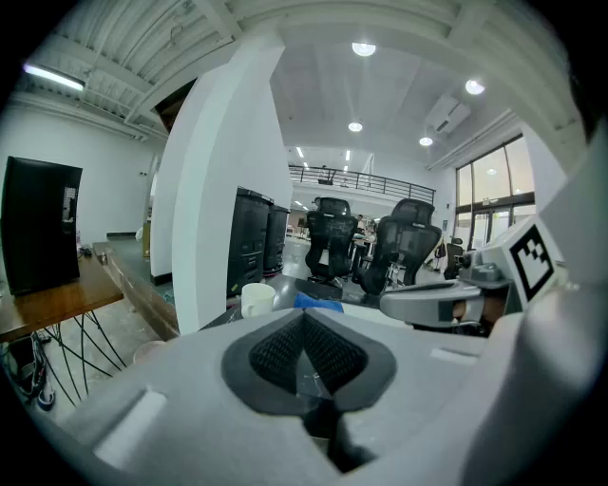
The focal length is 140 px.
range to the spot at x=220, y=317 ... 29.9 cm.
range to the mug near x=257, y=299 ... 29.1 cm.
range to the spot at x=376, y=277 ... 105.5 cm.
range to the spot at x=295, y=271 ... 264.3 cm.
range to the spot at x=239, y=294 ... 118.2 cm.
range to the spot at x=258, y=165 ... 242.8 cm.
